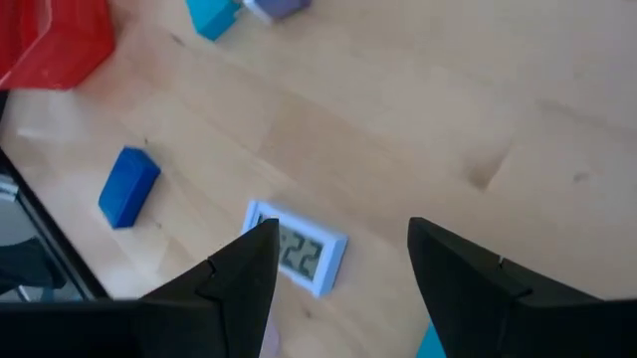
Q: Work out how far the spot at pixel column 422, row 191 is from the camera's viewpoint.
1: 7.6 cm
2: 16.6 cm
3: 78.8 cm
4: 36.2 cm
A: 2: 16.6 cm
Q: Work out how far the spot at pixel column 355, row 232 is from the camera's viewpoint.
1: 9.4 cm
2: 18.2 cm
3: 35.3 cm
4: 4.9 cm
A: 2: 18.2 cm
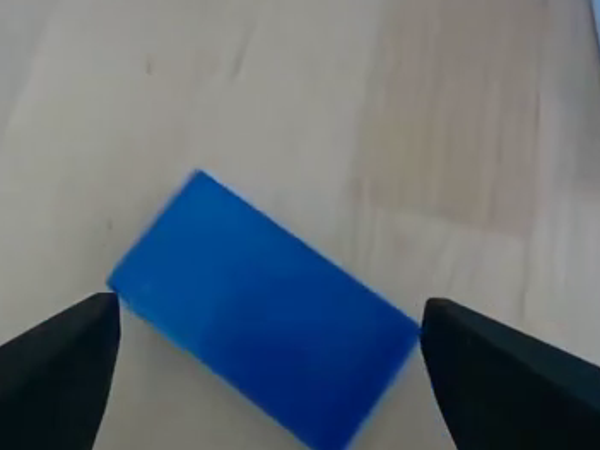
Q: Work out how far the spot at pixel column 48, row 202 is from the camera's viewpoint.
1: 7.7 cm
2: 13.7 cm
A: 2: 13.7 cm
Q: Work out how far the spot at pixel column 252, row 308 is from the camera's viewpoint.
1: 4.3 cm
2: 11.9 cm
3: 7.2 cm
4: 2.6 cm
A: 2: 11.9 cm
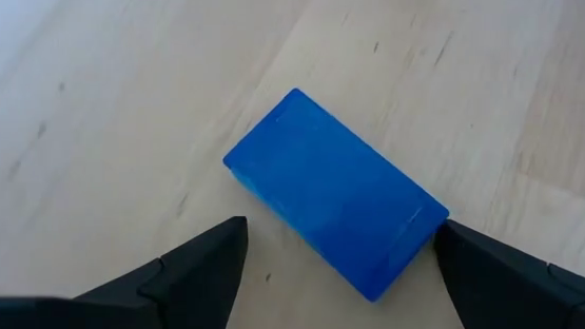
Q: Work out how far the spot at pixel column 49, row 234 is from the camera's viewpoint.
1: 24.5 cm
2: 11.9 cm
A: 2: 11.9 cm
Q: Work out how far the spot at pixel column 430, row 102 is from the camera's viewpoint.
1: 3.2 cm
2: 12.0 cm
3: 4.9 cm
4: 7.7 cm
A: 2: 12.0 cm
